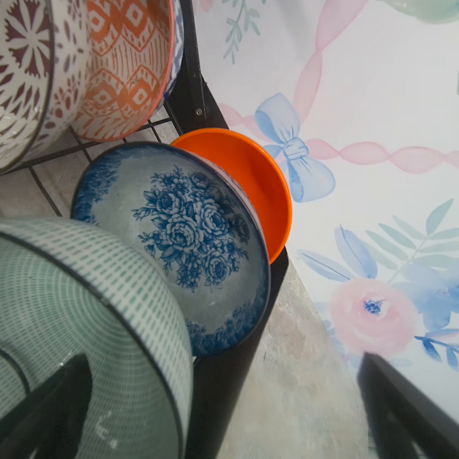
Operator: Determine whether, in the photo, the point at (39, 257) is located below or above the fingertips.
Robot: Above.
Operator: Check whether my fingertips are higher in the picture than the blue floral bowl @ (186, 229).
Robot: No.
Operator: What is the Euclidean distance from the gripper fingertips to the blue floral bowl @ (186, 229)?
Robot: Around 0.111 m.
